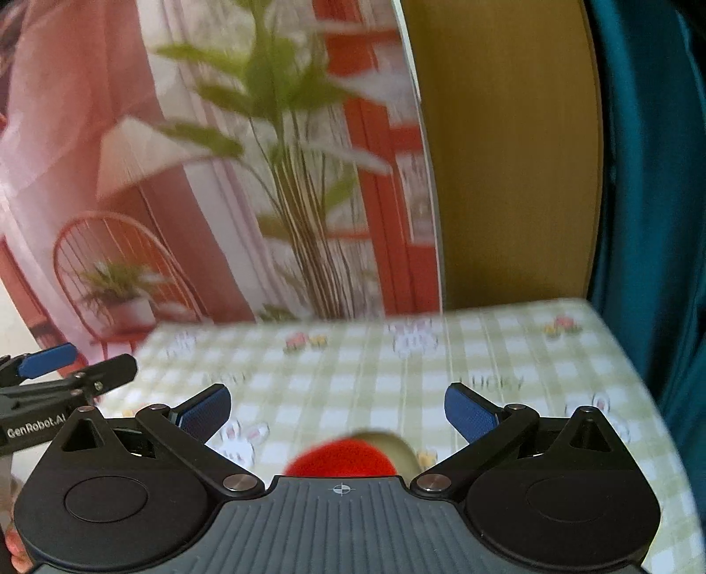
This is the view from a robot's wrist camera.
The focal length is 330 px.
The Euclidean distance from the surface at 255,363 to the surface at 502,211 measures 492 mm.
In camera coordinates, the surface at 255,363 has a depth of 538 mm.
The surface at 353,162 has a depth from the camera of 459 mm.
